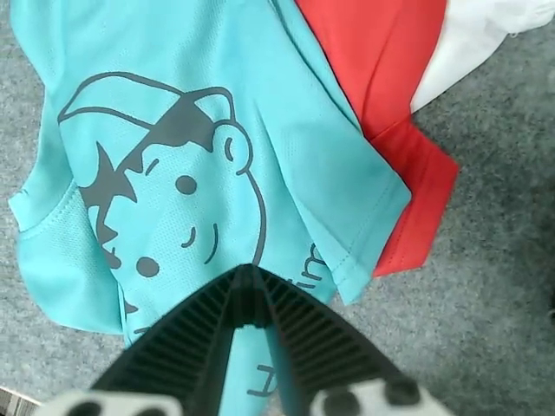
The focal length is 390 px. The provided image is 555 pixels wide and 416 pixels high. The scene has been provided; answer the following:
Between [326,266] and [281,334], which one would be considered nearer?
[281,334]

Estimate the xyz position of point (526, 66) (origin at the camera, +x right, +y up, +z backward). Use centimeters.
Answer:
(13.2, 7.5, -20.6)

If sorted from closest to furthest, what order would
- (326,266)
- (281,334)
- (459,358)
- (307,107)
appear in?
(281,334)
(307,107)
(326,266)
(459,358)

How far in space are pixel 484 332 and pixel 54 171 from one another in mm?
252

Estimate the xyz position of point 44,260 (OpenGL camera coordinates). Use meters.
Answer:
(-0.124, -0.028, -0.211)

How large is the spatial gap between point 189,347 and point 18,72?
225mm

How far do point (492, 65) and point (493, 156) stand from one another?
0.048 m

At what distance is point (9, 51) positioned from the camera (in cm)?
23.1

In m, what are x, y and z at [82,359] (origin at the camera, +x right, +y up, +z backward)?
(-0.125, -0.097, -0.253)

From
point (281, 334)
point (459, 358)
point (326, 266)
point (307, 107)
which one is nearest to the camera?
point (281, 334)

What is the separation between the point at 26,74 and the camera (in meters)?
0.232

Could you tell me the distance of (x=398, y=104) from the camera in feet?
0.633

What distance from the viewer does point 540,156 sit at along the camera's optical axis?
0.213 m

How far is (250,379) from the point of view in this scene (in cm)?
19.6

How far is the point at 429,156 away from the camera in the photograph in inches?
8.11

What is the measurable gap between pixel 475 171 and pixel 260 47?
0.444ft

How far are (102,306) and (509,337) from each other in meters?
0.232

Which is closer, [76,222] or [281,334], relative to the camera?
[281,334]

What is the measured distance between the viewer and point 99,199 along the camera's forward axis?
0.189 meters

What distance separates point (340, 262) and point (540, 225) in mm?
120

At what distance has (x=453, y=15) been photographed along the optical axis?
0.182 meters

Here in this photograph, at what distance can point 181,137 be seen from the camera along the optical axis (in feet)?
0.602

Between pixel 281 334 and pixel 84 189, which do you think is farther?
pixel 84 189
